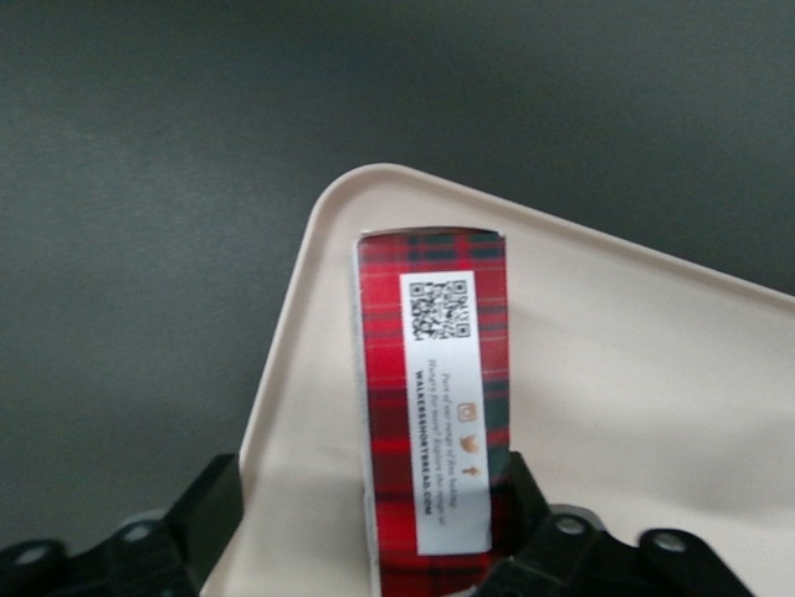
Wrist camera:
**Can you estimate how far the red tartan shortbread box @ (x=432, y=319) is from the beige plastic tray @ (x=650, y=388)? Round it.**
17 cm

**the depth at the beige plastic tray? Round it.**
24 cm

